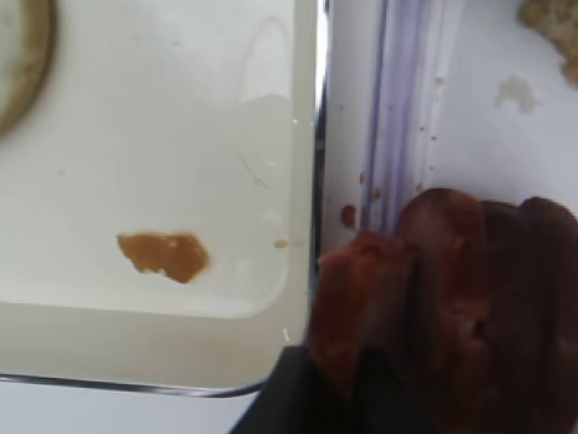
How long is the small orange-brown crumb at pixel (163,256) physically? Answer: Approximately 25 millimeters
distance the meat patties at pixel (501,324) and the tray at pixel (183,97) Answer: Approximately 99 millimeters
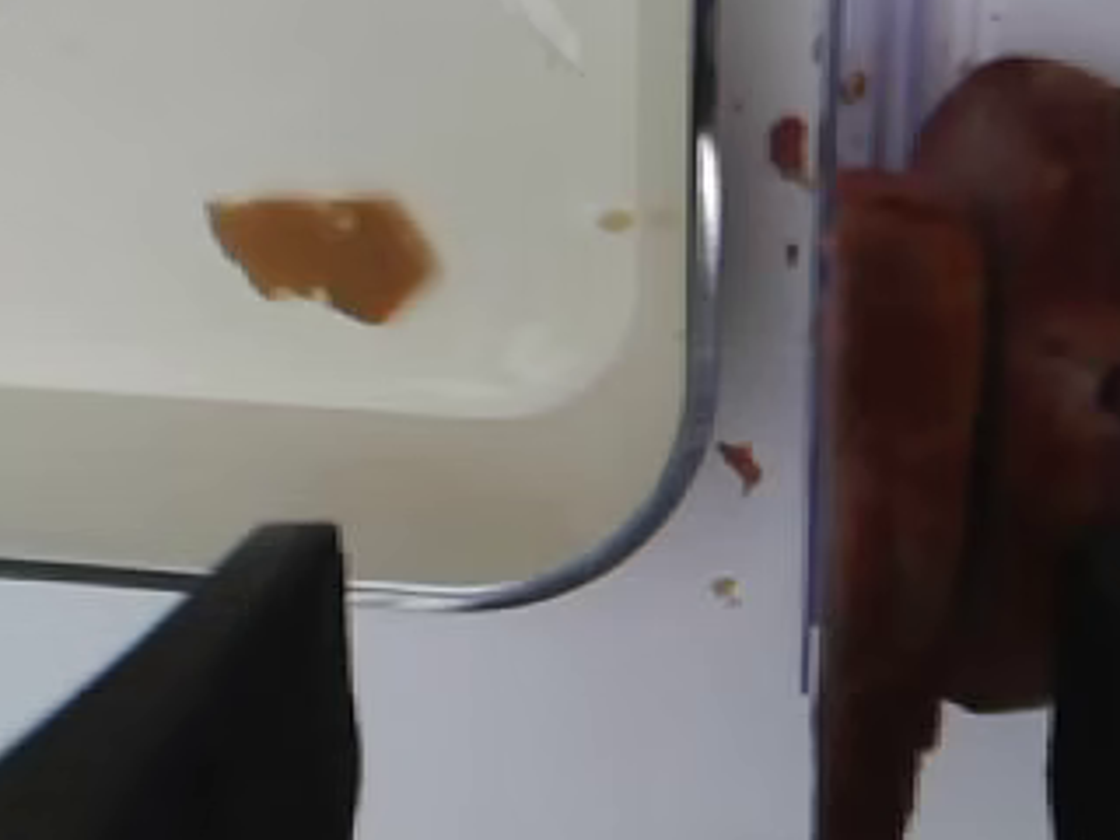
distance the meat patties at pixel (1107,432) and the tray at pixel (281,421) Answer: Approximately 109 millimeters
